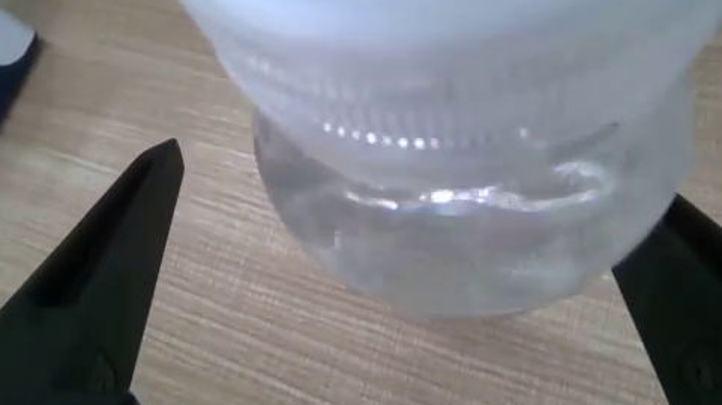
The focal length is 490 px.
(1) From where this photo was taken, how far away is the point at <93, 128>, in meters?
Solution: Approximately 0.257m.
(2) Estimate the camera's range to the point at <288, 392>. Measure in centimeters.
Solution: Roughly 19.7cm from the viewpoint.
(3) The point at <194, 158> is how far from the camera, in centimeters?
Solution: 23.8cm, roughly.
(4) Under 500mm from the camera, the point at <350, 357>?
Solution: yes
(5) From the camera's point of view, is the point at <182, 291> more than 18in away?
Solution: no
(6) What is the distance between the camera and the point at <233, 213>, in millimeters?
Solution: 225mm, roughly.
